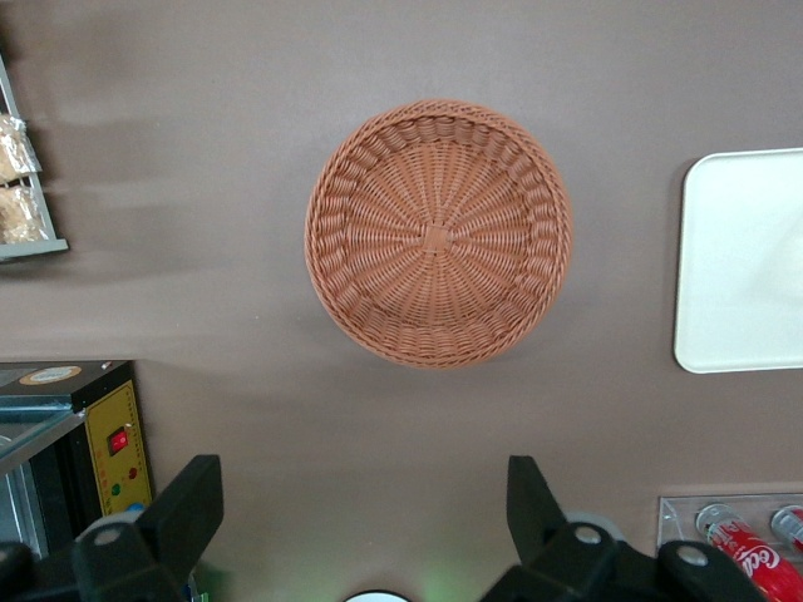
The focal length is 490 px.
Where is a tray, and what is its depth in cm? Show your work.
Position in the image: (742, 262)
Edges: (738, 152), (738, 370)
Size in the image = 370 − 152 = 218 px
Physical size ≈ 26.6 cm
Distance from the camera = focal length × physical size ÷ size in the image = 490 × 26.6 ÷ 218 = 59.8 cm
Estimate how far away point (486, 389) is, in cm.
62.8
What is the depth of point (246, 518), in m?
0.679
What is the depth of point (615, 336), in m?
0.608
